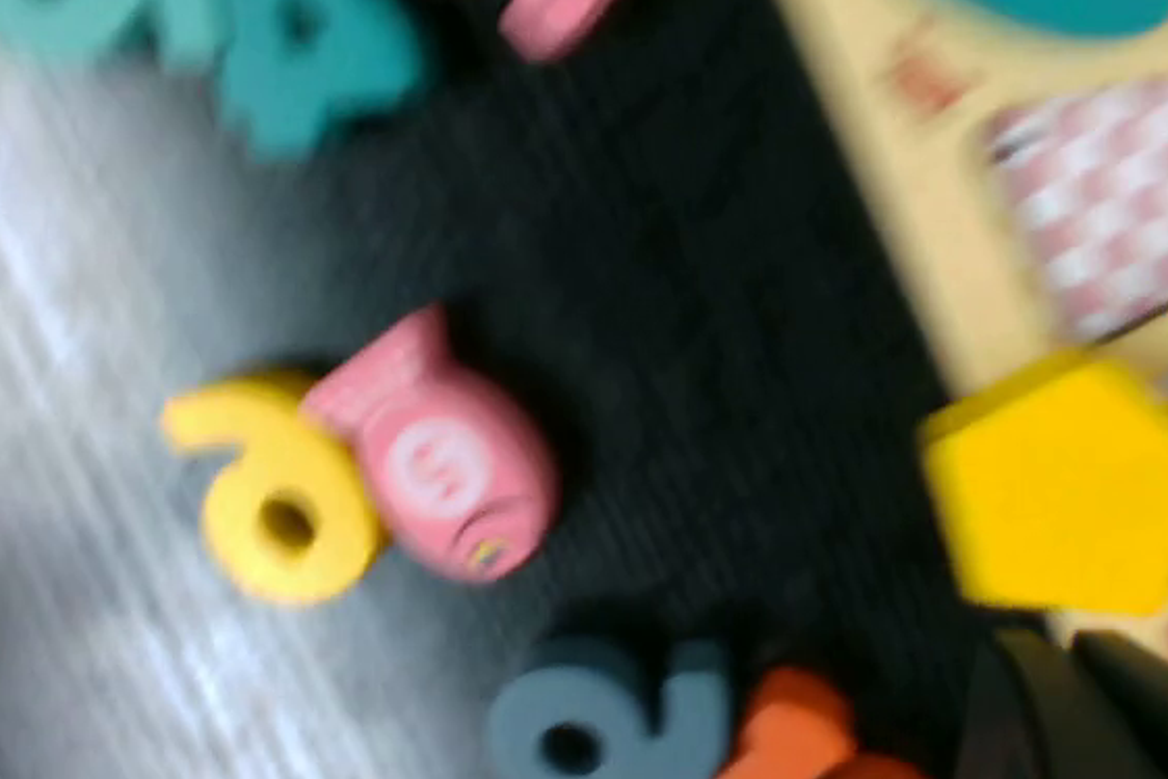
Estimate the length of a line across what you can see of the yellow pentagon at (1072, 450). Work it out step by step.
True span: about 3.4 cm
Edge pixels: (1065, 605), (1078, 351)
Span in pixels = sqrt((1078 - 1065)^2 + (605 - 351)^2) = 254 px
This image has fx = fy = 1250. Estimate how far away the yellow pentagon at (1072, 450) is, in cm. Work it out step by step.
Distance from the camera = focal length * true span / span in pixels = 1250 * 3.4 / 254 = 16.7 cm
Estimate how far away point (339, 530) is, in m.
0.187
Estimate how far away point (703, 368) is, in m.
0.182
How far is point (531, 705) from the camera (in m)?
0.191
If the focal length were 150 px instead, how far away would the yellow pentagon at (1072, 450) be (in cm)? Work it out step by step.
Distance from the camera = focal length * true span / span in pixels = 150 * 3.4 / 254 = 2.0 cm
